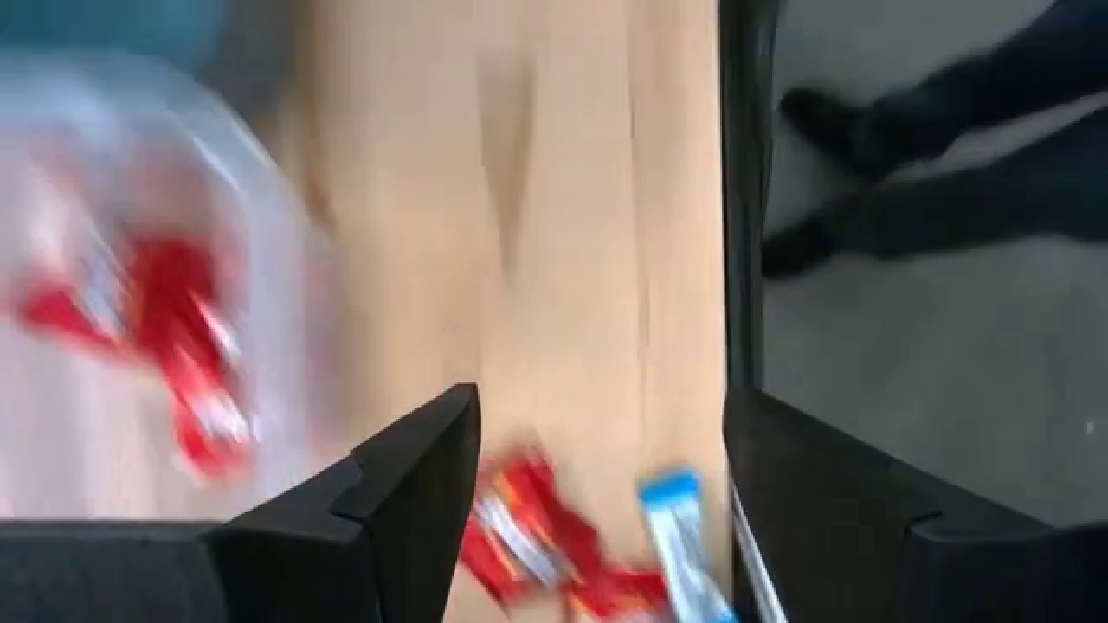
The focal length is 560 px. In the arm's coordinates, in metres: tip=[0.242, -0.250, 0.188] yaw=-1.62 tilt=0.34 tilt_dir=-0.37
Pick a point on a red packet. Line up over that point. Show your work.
Red packet: pixel (518, 530)
Going straight down, the gripper lands at: (536, 341)
Error right in the picture ≈ -0.011 m
Error up in the picture ≈ -0.109 m
Picture right, in the arm's axes = (cos(yaw), sin(yaw)) = (cos(-1.62), sin(-1.62)) = (-0.049, -0.999)
Picture up, in the arm's axes = (-sin(yaw), cos(yaw)) = (0.999, -0.049)
Move = error right × picture right + error up × picture up = -0.011 × (-0.049, -0.999) + (-0.109) × (0.999, -0.049) = (-0.108, 0.016) m
Target = tip + move = (0.242, -0.250) + (-0.108, 0.016) = (0.134, -0.234) m
Distance to move = √((-0.108)² + 0.016²) = 0.109 m
Already lined up (within 0.02 m)? 0.109 ≥ 0.02, so no
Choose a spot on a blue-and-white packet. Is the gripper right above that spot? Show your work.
Blue-and-white packet: pixel (681, 537)
Going straight down, the gripper lands at: (536, 341)
Error right in the picture ≈ 0.082 m
Error up in the picture ≈ -0.114 m
Picture right, in the arm's axes = (cos(yaw), sin(yaw)) = (cos(-1.62), sin(-1.62)) = (-0.049, -0.999)
Picture up, in the arm's axes = (-sin(yaw), cos(yaw)) = (0.999, -0.049)
Move = error right × picture right + error up × picture up = 0.082 × (-0.049, -0.999) + (-0.114) × (0.999, -0.049) = (-0.118, -0.076) m
Target = tip + move = (0.242, -0.250) + (-0.118, -0.076) = (0.124, -0.326) m
Distance to move = √((-0.118)² + (-0.076)²) = 0.140 m
Lined up (within 0.02 m)? 0.140 ≥ 0.02, so no
